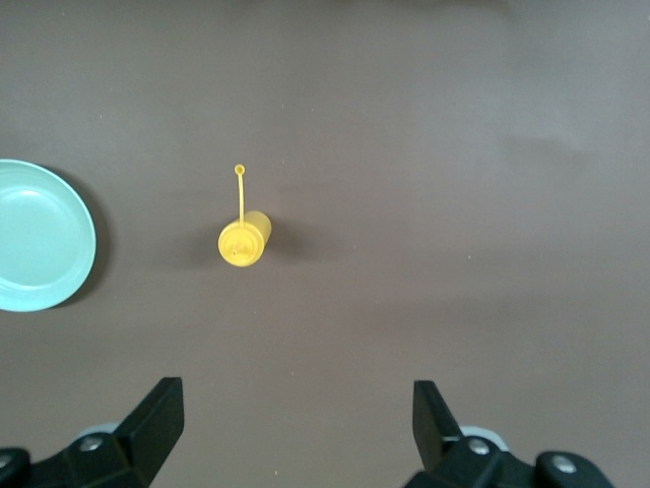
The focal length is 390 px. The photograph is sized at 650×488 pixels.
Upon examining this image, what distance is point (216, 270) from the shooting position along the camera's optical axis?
554mm

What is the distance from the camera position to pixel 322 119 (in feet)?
1.739

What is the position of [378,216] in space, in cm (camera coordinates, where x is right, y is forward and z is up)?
(7.2, 55.6, 4.2)

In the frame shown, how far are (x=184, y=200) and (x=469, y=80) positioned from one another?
1.391ft

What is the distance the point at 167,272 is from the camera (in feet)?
1.803

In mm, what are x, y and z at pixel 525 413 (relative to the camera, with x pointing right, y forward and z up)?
(319, 627, -270)

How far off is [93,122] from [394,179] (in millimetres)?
408

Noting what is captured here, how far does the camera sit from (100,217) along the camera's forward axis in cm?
53.1

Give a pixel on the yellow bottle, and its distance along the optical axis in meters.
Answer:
(245, 243), 0.400 meters

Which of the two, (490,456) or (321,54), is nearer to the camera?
(490,456)

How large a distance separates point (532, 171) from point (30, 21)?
2.269 feet

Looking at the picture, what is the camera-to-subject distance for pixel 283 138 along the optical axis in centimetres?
53.1

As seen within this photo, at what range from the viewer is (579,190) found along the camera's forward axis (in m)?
0.572

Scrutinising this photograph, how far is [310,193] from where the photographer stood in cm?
54.4

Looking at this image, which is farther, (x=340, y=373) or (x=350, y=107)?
(x=340, y=373)

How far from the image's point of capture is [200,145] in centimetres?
52.5

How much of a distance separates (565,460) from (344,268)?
47.1 centimetres

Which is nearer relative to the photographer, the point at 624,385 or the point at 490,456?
the point at 490,456
